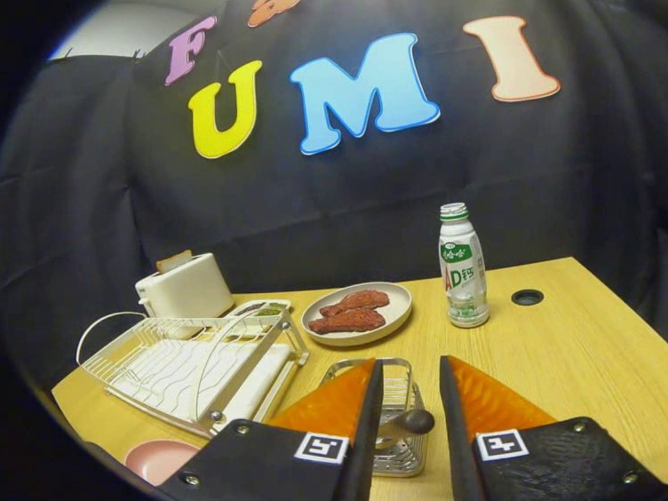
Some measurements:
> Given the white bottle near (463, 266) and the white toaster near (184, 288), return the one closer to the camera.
white bottle
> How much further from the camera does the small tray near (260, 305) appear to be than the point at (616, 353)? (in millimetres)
500
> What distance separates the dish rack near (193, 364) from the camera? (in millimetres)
447
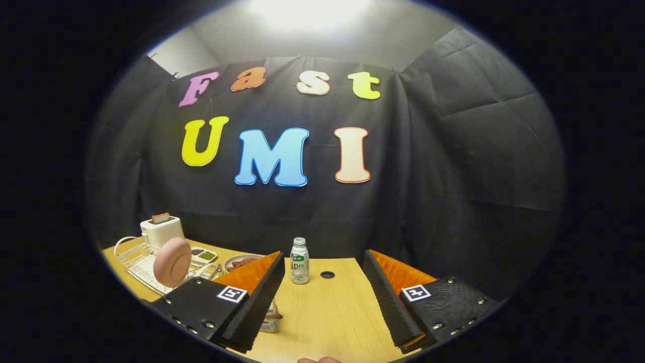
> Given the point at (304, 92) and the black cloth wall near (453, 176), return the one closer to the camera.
black cloth wall near (453, 176)
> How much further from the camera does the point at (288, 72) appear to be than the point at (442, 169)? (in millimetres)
153
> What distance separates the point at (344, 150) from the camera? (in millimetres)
726
